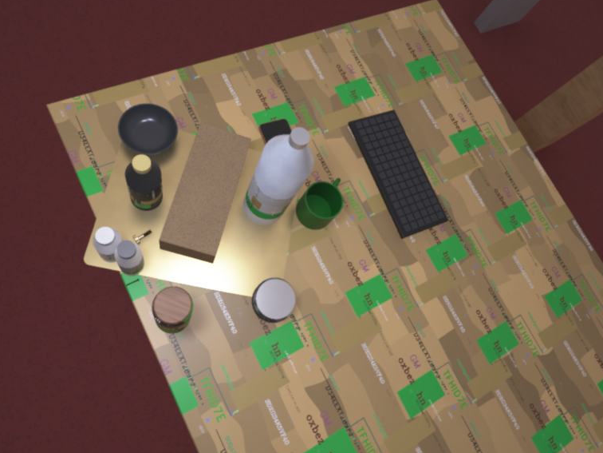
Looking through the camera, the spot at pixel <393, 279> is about 101 centimeters away.
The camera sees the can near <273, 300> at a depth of 90 centimeters.
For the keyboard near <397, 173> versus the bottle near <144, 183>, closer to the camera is the bottle.
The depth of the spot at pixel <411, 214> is 106 centimeters.
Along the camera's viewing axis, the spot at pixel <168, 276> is 89 centimeters out.
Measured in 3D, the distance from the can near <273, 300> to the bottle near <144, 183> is 32 centimeters.
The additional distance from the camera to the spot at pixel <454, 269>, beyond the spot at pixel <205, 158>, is 15 centimeters.
